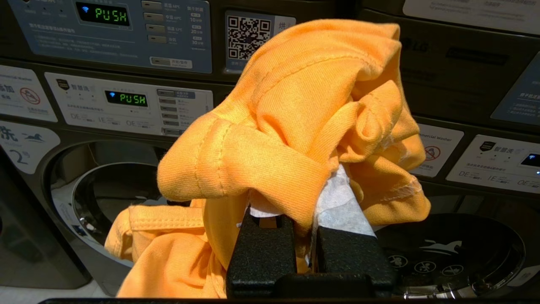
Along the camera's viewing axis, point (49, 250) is 91.8 centimeters out.
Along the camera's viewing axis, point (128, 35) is 40.0 centimeters out.
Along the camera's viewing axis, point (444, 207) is 56.6 centimeters out.
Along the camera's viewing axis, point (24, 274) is 100.9 centimeters out.
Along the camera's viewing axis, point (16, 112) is 51.7 centimeters out.
